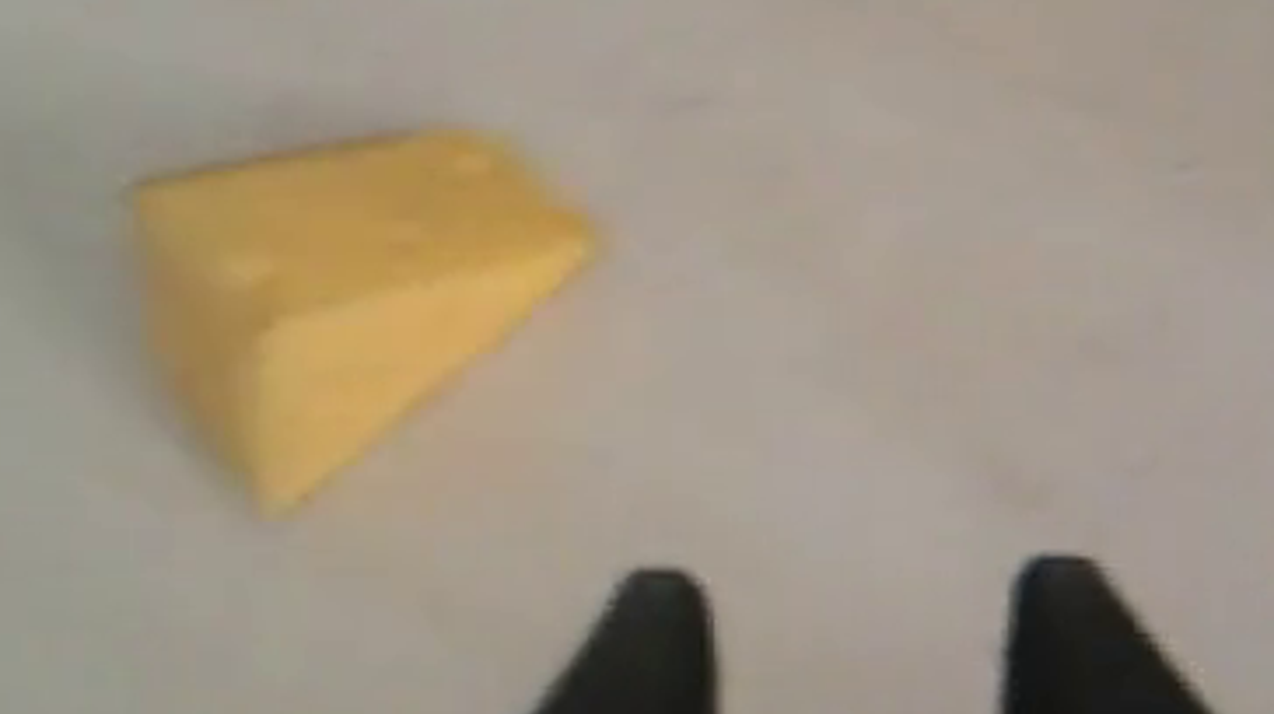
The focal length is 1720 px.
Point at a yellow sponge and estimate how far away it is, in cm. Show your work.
Location: (327, 281)
Endpoints: (172, 383), (474, 138)
Size in pixels = √((474 - 172)² + (383 - 138)²) = 389 px
Actual size ≈ 6.0 cm
Depth = focal length × actual size / size in pixels = 1720 × 6.0 / 389 = 26.5 cm
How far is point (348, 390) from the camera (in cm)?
26.5
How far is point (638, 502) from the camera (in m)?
0.276
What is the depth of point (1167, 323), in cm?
28.9
